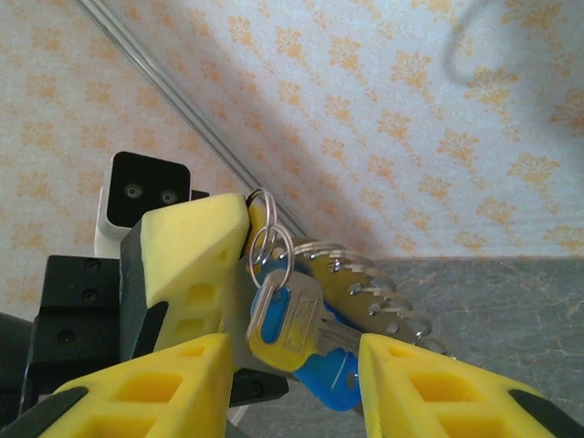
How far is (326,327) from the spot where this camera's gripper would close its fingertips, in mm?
16

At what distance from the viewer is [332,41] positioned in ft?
1.58

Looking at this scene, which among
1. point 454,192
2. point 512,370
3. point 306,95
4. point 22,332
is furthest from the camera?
point 306,95

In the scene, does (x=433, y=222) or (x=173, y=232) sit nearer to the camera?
(x=173, y=232)

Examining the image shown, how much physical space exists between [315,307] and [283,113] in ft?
1.93

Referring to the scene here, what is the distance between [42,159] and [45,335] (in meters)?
0.67

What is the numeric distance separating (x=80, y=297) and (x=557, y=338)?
0.52 metres

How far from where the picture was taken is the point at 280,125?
68.4cm

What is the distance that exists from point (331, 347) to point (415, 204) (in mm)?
558

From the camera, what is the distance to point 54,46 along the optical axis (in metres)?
0.69

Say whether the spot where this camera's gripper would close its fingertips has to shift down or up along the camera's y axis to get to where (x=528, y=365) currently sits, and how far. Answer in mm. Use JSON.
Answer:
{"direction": "down", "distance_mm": 149}

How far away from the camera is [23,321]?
0.20m

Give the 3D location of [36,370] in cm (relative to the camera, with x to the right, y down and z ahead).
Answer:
(-9.2, 5.5, 12.6)

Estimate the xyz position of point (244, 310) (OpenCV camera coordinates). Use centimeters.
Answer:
(-1.7, 3.1, 11.8)

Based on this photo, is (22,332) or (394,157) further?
(394,157)

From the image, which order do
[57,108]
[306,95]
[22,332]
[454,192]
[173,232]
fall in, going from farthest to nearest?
[57,108] → [306,95] → [454,192] → [22,332] → [173,232]

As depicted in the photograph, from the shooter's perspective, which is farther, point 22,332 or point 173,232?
point 22,332

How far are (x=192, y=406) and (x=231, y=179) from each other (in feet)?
2.68

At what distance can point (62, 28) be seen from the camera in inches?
27.34

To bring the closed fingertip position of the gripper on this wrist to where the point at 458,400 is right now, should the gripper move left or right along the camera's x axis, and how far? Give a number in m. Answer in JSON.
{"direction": "right", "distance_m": 0.032}

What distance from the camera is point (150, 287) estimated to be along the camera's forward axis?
103mm

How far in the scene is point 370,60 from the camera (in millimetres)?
471

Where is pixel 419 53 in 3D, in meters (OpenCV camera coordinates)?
(0.149, -0.196, 0.426)

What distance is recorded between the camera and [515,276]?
1.774 ft

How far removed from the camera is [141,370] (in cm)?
7.1

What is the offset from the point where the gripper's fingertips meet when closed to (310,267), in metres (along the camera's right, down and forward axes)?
(0.004, -0.019, 0.020)

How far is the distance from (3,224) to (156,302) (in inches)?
27.61
